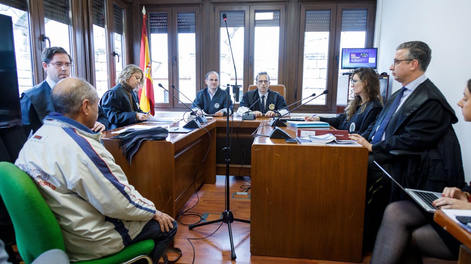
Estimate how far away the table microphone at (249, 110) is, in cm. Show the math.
Edge pixels: (241, 118), (264, 96)
Real size across the view ~ 33.3 cm
Size in pixels = sqrt((264 - 241)**2 + (118 - 96)**2) = 32 px
Focal length ~ 280 px
Distance = focal length * real size / size in pixels = 280 * 33.3 / 32 = 291.4 cm
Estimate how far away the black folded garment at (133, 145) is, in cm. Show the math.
Edge pixels: (125, 157), (167, 129)
Real size across the view ~ 30.6 cm
Size in pixels = sqrt((167 - 125)**2 + (157 - 129)**2) = 50 px
Distance = focal length * real size / size in pixels = 280 * 30.6 / 50 = 171.4 cm
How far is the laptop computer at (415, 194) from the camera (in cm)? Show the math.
Edge pixels: (375, 164), (441, 196)
Real size across the view ~ 29.4 cm
Size in pixels = sqrt((441 - 375)**2 + (196 - 164)**2) = 73 px
Distance = focal length * real size / size in pixels = 280 * 29.4 / 73 = 112.8 cm
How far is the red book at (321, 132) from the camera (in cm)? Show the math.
Edge pixels: (296, 132), (348, 135)
Real size across the view ~ 32.1 cm
Size in pixels = sqrt((348 - 296)**2 + (135 - 132)**2) = 52 px
Distance = focal length * real size / size in pixels = 280 * 32.1 / 52 = 172.8 cm
